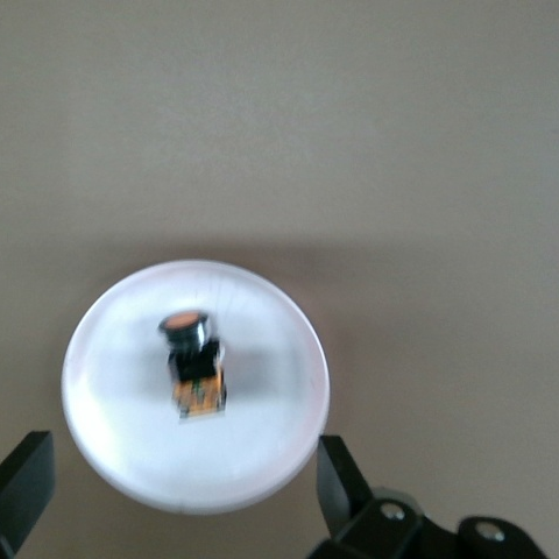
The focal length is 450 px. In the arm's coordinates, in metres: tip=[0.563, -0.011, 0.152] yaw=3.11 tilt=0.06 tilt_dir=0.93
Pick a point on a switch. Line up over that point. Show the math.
Switch: at (193, 367)
Going straight down, the gripper lands at: (208, 336)
Offset right in the image ≈ -0.009 m
Offset up in the image ≈ -0.019 m
Image right, in the arm's axes = (cos(yaw), sin(yaw)) = (cos(3.11), sin(3.11)) = (-1.000, 0.032)
Image up, in the arm's axes = (-sin(yaw), cos(yaw)) = (-0.032, -1.000)
Move = offset right * image right + offset up * image up = -0.009 * (-1.000, 0.032) + (-0.019) * (-0.032, -1.000) = (0.010, 0.019) m
New position = tip + move = (0.563, -0.011) + (0.010, 0.019) = (0.573, 0.008) m
Distance to move = sqrt(0.010^2 + 0.019^2) = 0.021 m
Lined up before the move (within 0.02 m)? 0.021 >= 0.02, so no
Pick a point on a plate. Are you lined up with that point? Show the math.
Plate: at (113, 441)
Going straight down, the gripper lands at: (208, 336)
Offset right in the image ≈ -0.073 m
Offset up in the image ≈ -0.087 m
Image right, in the arm's axes = (cos(yaw), sin(yaw)) = (cos(3.11), sin(3.11)) = (-1.000, 0.032)
Image up, in the arm's axes = (-sin(yaw), cos(yaw)) = (-0.032, -1.000)
Move = offset right * image right + offset up * image up = -0.073 * (-1.000, 0.032) + (-0.087) * (-0.032, -1.000) = (0.076, 0.085) m
New position = tip + move = (0.563, -0.011) + (0.076, 0.085) = (0.639, 0.074) m
Distance to move = sqrt(0.076^2 + 0.085^2) = 0.114 m
Lined up (within 0.02 m)? 0.114 >= 0.02, so no
